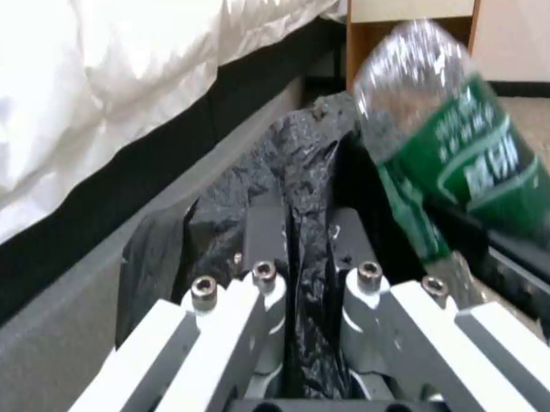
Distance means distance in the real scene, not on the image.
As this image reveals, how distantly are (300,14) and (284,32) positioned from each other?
0.306 feet

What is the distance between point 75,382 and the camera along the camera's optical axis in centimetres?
42.2

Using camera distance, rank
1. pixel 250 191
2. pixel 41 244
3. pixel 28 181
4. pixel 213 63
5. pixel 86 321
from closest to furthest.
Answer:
pixel 250 191, pixel 28 181, pixel 41 244, pixel 86 321, pixel 213 63

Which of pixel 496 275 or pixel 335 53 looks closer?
pixel 496 275

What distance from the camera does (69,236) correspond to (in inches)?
15.35

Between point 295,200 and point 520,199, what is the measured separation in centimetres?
9.9

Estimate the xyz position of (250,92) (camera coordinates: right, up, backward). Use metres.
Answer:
(-0.059, 0.207, -0.729)

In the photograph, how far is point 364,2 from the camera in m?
1.027

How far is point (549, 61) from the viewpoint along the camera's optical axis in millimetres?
1103

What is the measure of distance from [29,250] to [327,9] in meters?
0.981

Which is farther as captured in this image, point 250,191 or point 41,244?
point 41,244

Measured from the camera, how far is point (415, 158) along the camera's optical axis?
151 mm

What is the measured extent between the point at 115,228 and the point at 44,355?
150 mm

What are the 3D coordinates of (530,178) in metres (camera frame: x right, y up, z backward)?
(0.109, 0.009, -0.130)

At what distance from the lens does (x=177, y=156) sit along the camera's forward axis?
0.545 metres

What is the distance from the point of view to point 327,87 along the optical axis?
1.455 meters

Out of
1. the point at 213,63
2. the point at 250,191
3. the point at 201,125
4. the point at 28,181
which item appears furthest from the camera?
the point at 201,125

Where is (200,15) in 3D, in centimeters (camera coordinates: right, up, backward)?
(-11.4, 21.9, -45.6)

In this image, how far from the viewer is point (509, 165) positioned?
0.132 meters

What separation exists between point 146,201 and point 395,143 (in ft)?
1.445

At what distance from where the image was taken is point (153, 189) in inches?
19.97

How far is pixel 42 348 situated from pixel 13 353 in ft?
0.094

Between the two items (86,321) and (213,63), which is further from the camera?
(213,63)
